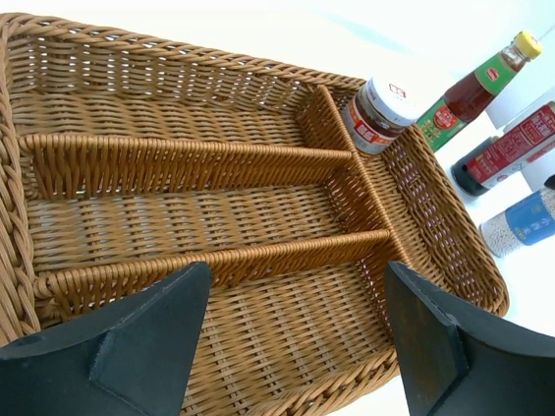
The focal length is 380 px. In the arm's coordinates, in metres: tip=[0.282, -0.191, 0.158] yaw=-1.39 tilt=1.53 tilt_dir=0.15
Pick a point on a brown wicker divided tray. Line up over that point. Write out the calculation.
Brown wicker divided tray: at (155, 155)
Going straight down, the gripper lands at: (189, 362)
Gap right in the image ≈ -0.059 m
Gap up in the image ≈ 0.113 m
Image right, in the arm's axes = (cos(yaw), sin(yaw)) = (cos(-1.39), sin(-1.39)) = (0.180, -0.984)
Image up, in the arm's axes = (-sin(yaw), cos(yaw)) = (0.984, 0.180)
Move = gap right · image right + gap up · image up = -0.059 · (0.180, -0.984) + 0.113 · (0.984, 0.180) = (0.101, 0.078) m
Target = tip + move = (0.282, -0.191) + (0.101, 0.078) = (0.383, -0.113) m
Length of the move = √(0.101² + 0.078²) = 0.128 m
Lined up before moving (within 0.02 m)? 0.128 ≥ 0.02, so no
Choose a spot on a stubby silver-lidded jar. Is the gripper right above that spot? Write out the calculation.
Stubby silver-lidded jar: at (380, 109)
Going straight down, the gripper lands at: (189, 362)
Gap right in the image ≈ 0.112 m
Gap up in the image ≈ 0.228 m
Image right, in the arm's axes = (cos(yaw), sin(yaw)) = (cos(-1.39), sin(-1.39)) = (0.180, -0.984)
Image up, in the arm's axes = (-sin(yaw), cos(yaw)) = (0.984, 0.180)
Move = gap right · image right + gap up · image up = 0.112 · (0.180, -0.984) + 0.228 · (0.984, 0.180) = (0.245, -0.069) m
Target = tip + move = (0.282, -0.191) + (0.245, -0.069) = (0.527, -0.260) m
Length of the move = √(0.245² + (-0.069)²) = 0.255 m
Lined up (within 0.02 m)? 0.255 ≥ 0.02, so no
